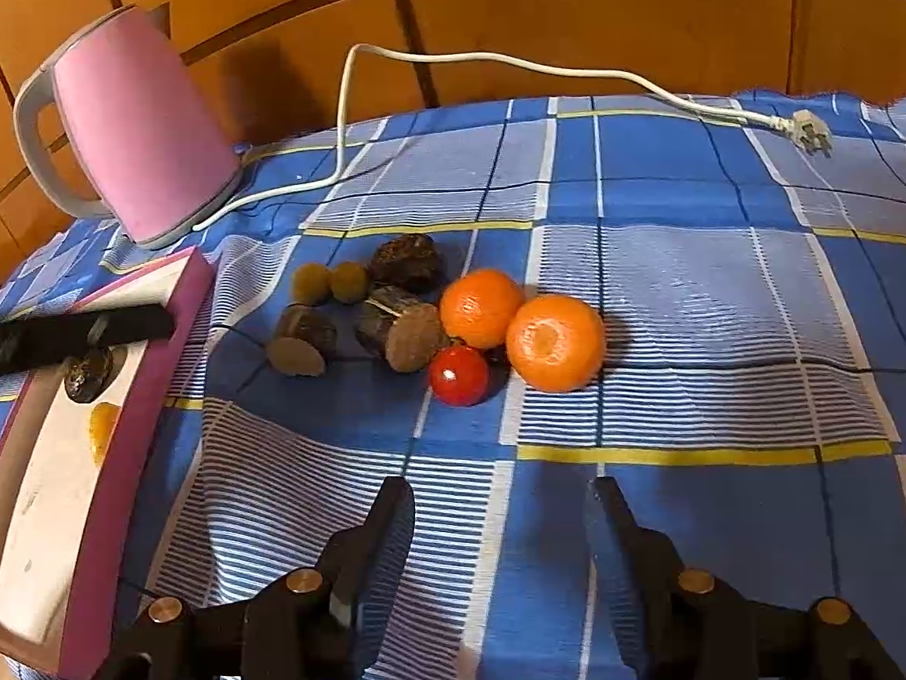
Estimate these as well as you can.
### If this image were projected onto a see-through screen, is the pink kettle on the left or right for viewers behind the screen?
Right

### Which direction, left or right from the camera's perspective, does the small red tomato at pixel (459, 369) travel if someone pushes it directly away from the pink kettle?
Right

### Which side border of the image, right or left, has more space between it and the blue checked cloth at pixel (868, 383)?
Left

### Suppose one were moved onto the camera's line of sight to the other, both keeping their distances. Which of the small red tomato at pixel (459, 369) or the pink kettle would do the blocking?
The small red tomato

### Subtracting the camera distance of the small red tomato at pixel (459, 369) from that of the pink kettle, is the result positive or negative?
Positive

